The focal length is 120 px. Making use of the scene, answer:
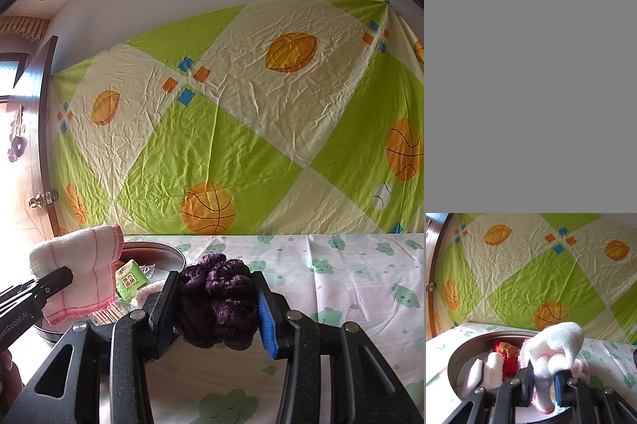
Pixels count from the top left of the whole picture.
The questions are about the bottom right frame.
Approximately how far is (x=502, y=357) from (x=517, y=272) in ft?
1.188

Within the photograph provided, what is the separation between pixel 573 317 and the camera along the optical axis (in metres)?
0.479

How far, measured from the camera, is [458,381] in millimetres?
170

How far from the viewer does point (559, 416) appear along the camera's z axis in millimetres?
90

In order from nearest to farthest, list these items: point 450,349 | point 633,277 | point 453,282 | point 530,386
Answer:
1. point 530,386
2. point 450,349
3. point 633,277
4. point 453,282

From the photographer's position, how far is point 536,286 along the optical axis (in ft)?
1.520

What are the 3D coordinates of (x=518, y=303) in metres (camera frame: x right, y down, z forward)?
(-0.059, -0.065, 0.494)

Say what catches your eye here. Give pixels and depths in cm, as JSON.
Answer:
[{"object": "round metal basin", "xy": [454, 361], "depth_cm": 17.8}, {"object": "white sponge", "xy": [474, 377], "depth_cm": 14.5}, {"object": "red pouch", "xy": [506, 351], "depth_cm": 25.4}, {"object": "white roll", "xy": [494, 367], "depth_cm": 19.4}]

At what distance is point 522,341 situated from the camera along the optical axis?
13.15 inches

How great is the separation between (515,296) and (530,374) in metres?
0.430

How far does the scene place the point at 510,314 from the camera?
0.516 meters

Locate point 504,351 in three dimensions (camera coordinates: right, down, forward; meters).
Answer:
(-0.062, 0.073, 0.254)

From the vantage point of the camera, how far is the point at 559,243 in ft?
1.330

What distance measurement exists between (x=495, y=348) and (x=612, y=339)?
1.789 ft

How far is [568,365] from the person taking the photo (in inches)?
3.29

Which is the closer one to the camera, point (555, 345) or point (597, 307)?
point (555, 345)

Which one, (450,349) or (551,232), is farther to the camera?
(551,232)

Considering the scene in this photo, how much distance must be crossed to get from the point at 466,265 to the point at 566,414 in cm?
66.2
